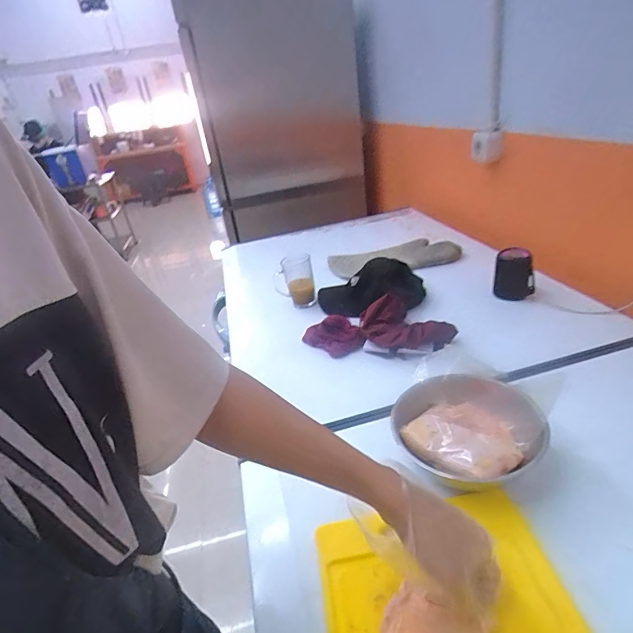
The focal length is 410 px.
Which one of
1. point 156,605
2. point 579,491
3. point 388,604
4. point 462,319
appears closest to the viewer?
point 156,605

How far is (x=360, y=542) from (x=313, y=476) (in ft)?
0.445

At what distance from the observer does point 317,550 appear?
48.8cm

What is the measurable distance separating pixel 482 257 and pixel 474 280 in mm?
160

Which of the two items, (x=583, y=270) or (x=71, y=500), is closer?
(x=71, y=500)

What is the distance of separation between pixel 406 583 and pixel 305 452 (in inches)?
7.23

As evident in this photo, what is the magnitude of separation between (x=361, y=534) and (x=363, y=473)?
0.452 ft

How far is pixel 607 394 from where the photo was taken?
669 millimetres

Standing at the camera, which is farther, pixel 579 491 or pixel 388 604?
pixel 579 491

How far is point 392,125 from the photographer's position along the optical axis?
1796 mm

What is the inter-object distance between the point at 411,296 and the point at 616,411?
496 millimetres

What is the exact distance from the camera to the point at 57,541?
0.788 feet

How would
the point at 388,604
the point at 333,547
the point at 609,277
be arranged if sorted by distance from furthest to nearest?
1. the point at 609,277
2. the point at 333,547
3. the point at 388,604

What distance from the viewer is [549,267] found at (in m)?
1.492

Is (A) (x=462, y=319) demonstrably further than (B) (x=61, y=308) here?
Yes

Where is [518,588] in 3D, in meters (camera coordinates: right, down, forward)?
(0.203, 0.273, 0.407)

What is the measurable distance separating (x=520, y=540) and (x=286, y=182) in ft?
7.524

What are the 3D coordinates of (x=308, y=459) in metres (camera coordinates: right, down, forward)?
(-0.008, 0.141, 0.400)

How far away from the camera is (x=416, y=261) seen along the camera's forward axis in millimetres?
1232

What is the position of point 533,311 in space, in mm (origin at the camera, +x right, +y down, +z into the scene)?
(507, -11, 949)

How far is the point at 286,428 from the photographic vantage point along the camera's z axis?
40.7cm

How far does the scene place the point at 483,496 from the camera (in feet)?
1.565

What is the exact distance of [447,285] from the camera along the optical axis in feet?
3.642
